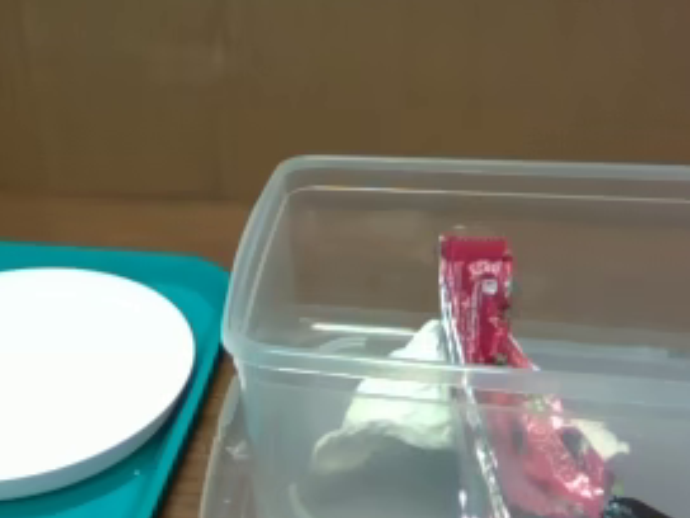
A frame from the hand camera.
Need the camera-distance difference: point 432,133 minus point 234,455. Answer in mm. 230
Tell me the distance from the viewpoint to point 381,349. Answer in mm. 446
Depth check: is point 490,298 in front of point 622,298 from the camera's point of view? Yes.
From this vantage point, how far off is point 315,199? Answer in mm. 415
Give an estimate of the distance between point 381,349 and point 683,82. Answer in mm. 281
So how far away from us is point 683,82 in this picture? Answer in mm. 570
